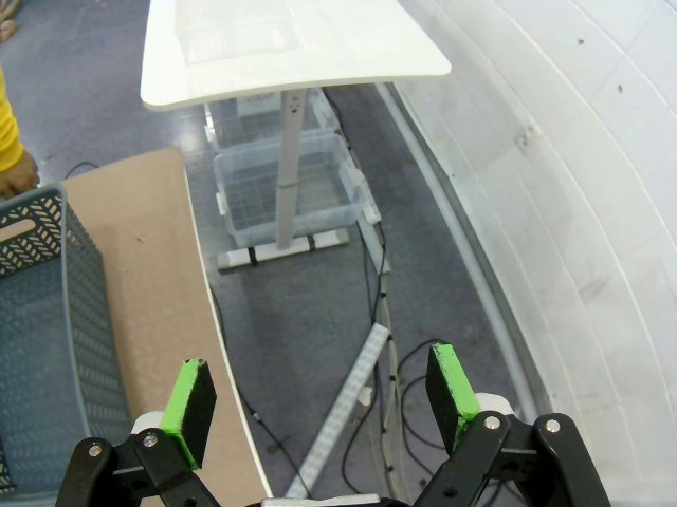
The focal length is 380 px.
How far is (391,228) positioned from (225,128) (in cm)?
85.7

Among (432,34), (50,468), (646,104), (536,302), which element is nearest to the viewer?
(50,468)

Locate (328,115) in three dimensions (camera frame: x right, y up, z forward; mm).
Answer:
(-45, 652, 1607)

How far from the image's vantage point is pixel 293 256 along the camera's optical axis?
4.711 ft

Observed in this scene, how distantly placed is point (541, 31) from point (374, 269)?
102.5 cm

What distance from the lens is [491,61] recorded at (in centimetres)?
111.7

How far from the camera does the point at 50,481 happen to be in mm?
295

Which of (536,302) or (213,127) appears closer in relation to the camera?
(536,302)

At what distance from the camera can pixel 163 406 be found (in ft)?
1.191

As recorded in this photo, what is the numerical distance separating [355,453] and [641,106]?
131.1 centimetres

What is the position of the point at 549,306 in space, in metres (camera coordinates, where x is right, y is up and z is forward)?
(0.717, -0.146, 1.171)

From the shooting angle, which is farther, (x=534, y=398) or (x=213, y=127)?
(x=213, y=127)

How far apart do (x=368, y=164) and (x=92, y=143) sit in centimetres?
132.4

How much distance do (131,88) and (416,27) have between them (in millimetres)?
1650

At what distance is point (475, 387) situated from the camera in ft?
4.303

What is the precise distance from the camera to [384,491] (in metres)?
1.128

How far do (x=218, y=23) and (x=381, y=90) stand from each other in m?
1.364

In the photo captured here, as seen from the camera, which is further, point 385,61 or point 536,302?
point 536,302

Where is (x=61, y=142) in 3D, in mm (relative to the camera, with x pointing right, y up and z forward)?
(-1379, 608, 1494)

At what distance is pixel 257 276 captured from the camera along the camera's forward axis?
1.385m

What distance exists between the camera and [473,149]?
137.6cm

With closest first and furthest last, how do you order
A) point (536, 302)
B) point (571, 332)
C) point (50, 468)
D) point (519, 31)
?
1. point (50, 468)
2. point (519, 31)
3. point (571, 332)
4. point (536, 302)

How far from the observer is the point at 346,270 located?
144.0 cm
